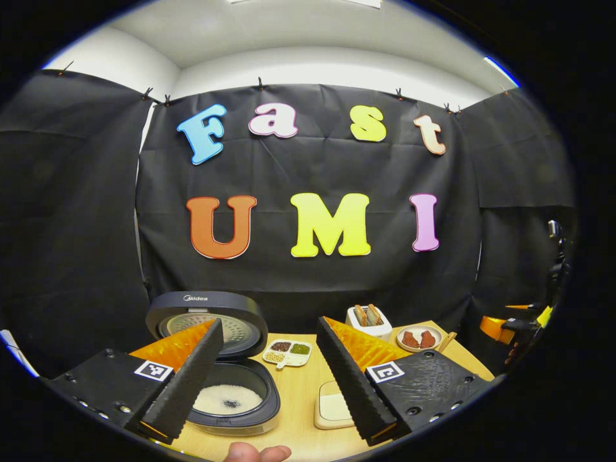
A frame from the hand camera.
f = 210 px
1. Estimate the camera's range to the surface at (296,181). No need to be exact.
849mm.
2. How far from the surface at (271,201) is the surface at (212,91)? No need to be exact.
789mm.
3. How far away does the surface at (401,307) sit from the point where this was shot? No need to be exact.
832mm.
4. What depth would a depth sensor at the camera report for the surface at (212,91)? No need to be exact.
756mm.
